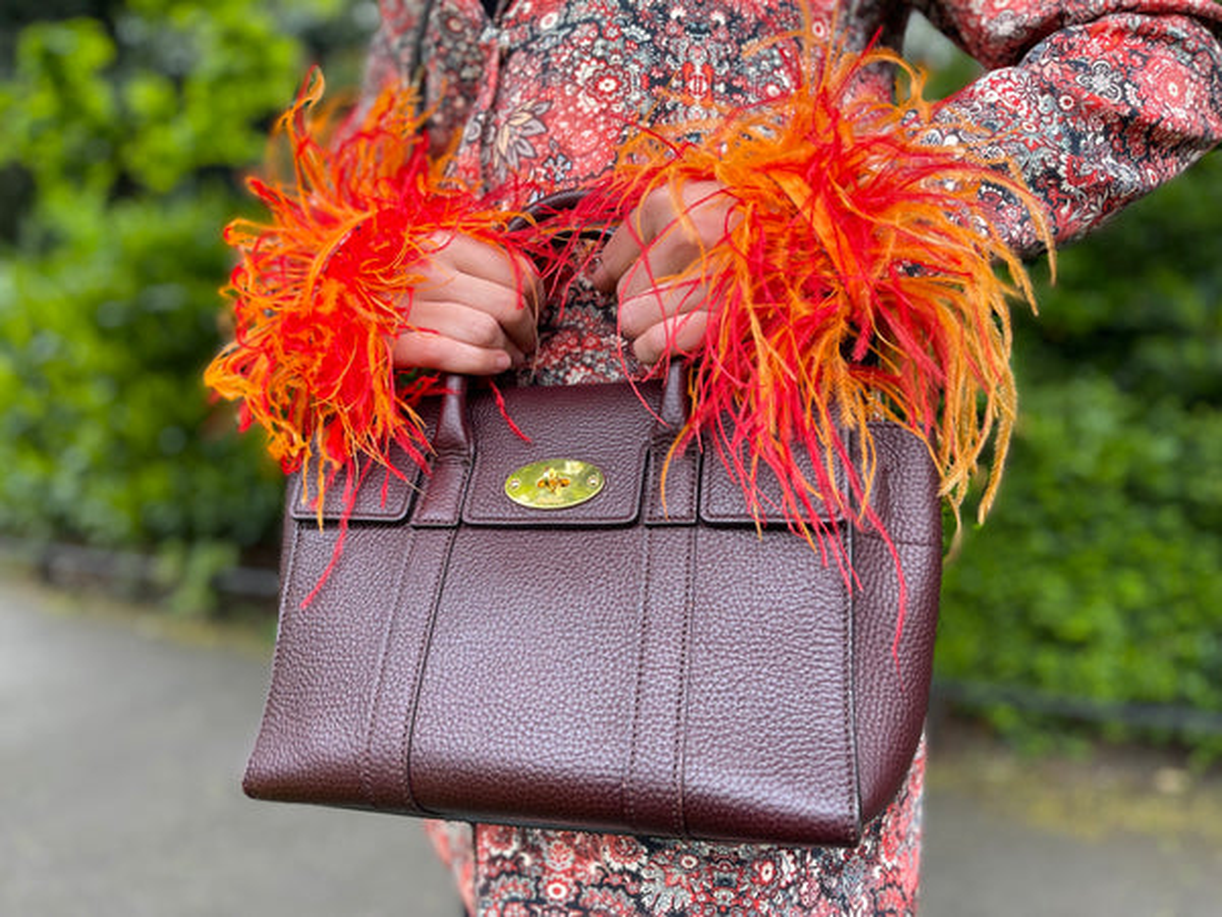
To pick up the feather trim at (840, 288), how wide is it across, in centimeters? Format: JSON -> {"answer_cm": 19.4}
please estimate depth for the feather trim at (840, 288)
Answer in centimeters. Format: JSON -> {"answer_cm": 65.1}
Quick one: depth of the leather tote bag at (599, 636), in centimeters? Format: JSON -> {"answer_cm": 64.5}
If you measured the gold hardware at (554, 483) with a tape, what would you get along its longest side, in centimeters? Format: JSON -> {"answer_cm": 4.4}
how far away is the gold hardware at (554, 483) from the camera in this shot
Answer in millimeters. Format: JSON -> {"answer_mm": 684}
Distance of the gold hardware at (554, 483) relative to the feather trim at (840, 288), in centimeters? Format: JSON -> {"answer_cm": 14.8}
